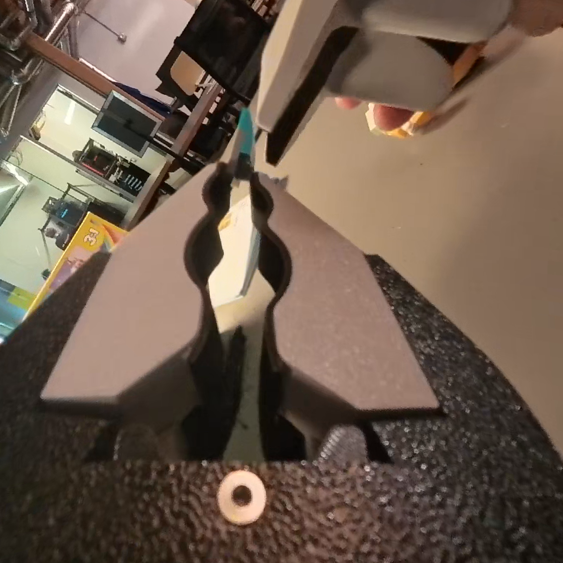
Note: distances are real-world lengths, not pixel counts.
straight-line distance the spot at x=10, y=393 to the spot at x=450, y=425 = 69 mm.
straight-line distance the spot at x=377, y=93 to the spot at x=556, y=364 = 105 mm.
the spot at x=10, y=393 vs the spot at x=481, y=283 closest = The spot at x=10, y=393.
farther object (the spot at x=556, y=364 | the spot at x=450, y=425) = The spot at x=556, y=364.
the spot at x=253, y=385 distance from the spot at x=518, y=98 = 206 mm.
distance camera to the spot at x=377, y=93 = 151 mm.
